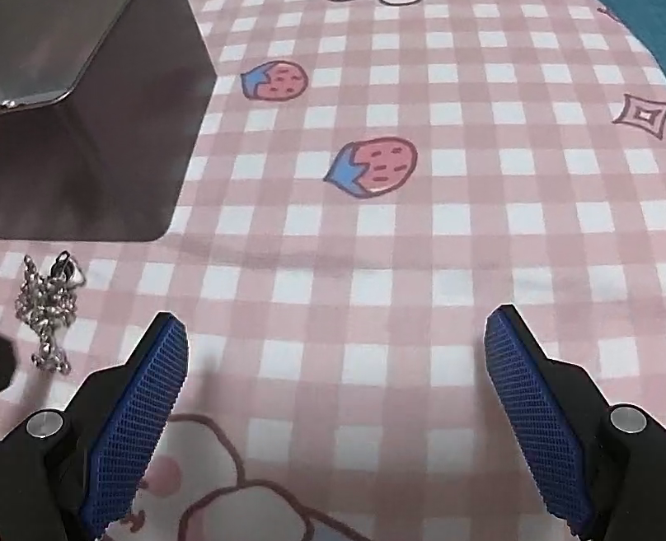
Query: I'd like the distance from the camera to pixel [362, 515]. Say it as you would aloud.
Result: one hundred twenty-two millimetres
Query: Check the photo: how much farther is pixel [250, 128] than pixel [493, 408]? Say it as you would aloud.
Result: sixty-five millimetres
Query: What is the depth value of pixel [525, 150]? Say it as you would aloud.
Result: one hundred sixty-nine millimetres
Query: What's the camera depth reading for pixel [404, 212]? Say it as you would aloud.
Result: one hundred sixty-five millimetres
